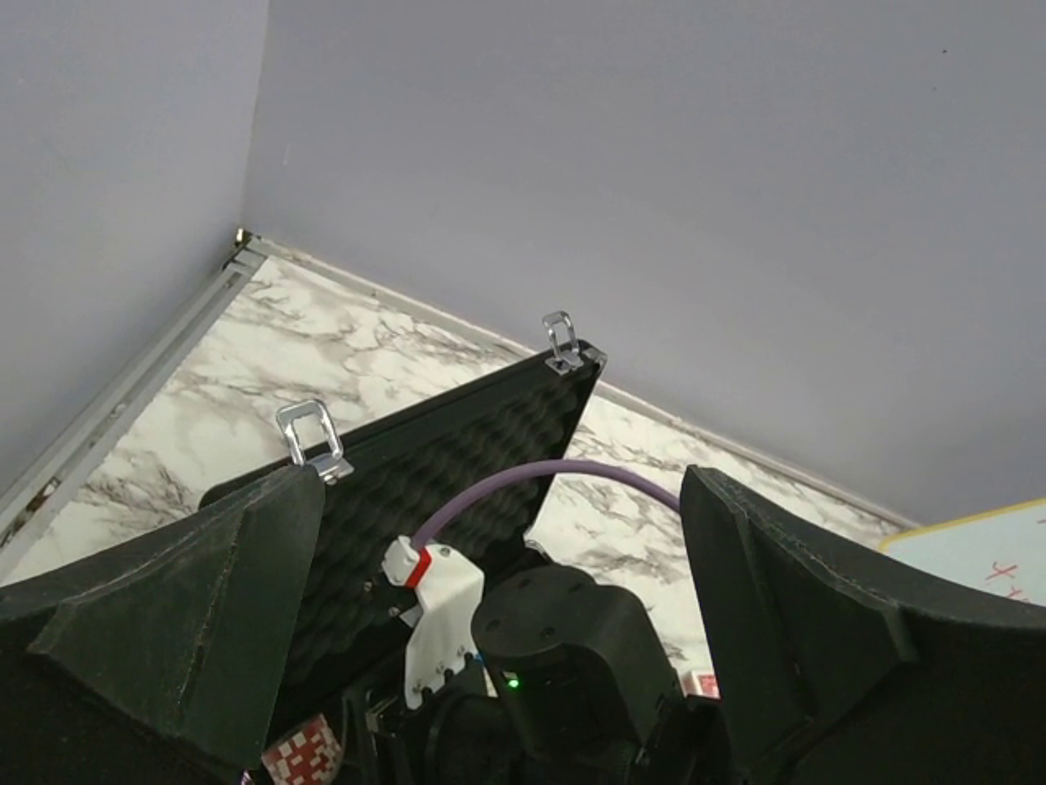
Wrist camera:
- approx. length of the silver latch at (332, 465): 4.0 centimeters
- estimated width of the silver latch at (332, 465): 2.4 centimeters
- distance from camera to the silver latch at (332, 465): 30.4 centimeters
